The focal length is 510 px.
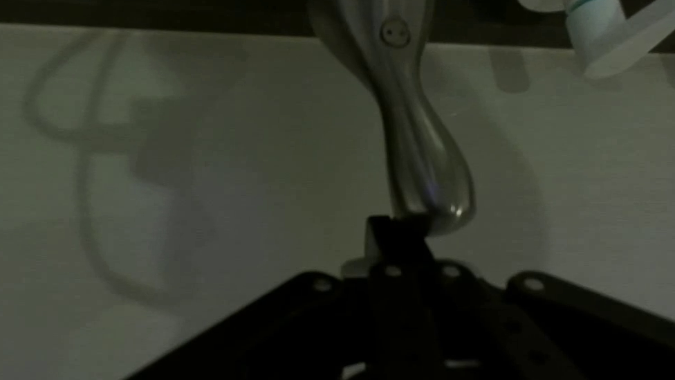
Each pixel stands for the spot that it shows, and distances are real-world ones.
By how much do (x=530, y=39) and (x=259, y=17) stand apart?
17.4cm

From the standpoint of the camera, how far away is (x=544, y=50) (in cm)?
34.9

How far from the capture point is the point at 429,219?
14.6cm

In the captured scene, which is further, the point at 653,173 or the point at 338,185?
the point at 653,173

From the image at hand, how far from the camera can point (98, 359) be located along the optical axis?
229 millimetres

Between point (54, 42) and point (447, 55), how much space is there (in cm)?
22.8

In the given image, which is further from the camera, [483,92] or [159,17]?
[483,92]

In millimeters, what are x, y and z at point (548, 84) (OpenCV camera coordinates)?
(137, -69, 343)

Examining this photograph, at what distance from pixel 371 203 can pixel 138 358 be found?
0.14 meters

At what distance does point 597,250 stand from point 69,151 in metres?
0.31

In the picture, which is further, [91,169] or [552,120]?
[552,120]

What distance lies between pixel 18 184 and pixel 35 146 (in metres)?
0.02

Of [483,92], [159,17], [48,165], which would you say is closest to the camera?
[48,165]

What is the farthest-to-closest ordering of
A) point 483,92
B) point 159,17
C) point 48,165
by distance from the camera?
1. point 483,92
2. point 159,17
3. point 48,165

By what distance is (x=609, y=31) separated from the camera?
238 millimetres

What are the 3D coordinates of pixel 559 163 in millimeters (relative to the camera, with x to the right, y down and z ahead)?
(139, -16, 330)

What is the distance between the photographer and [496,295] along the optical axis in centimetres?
12.3

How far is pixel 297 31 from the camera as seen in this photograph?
0.963 ft

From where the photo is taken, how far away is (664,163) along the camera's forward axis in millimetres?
353

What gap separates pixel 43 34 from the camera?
0.26 metres

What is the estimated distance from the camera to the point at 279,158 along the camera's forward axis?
0.913ft

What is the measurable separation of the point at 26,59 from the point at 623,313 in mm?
279

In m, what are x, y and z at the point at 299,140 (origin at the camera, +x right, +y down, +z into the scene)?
(-0.022, -0.027, 0.284)
